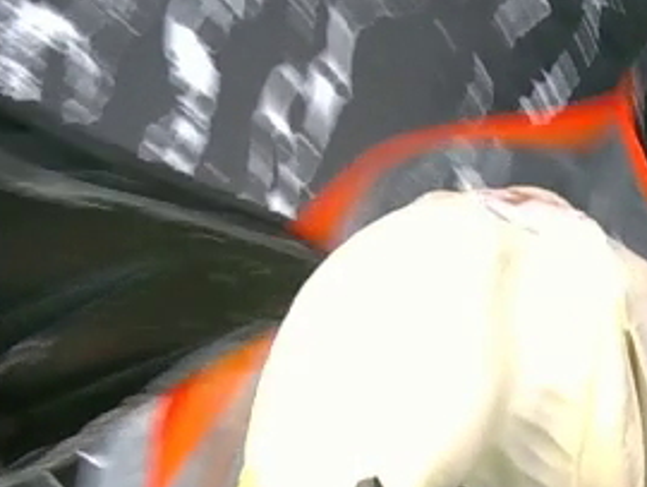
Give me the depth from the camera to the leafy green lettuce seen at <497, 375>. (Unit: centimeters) 13.6 centimeters
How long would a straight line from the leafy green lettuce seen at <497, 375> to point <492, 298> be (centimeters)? 1.2 centimeters
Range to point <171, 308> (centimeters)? 18.8 centimeters
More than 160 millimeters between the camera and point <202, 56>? Yes
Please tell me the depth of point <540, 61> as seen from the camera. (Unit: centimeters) 29.4 centimeters
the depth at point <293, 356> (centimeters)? 15.7 centimeters
